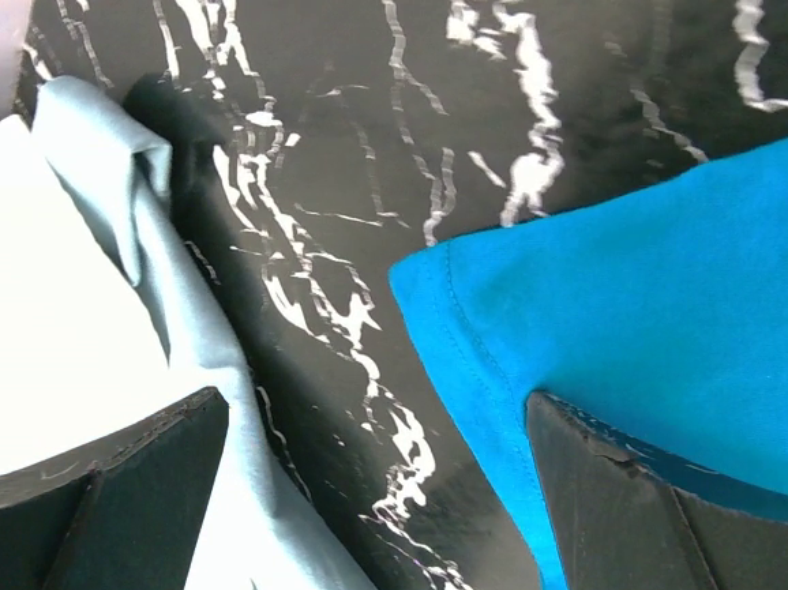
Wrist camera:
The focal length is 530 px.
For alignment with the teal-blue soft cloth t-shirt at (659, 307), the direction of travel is right.
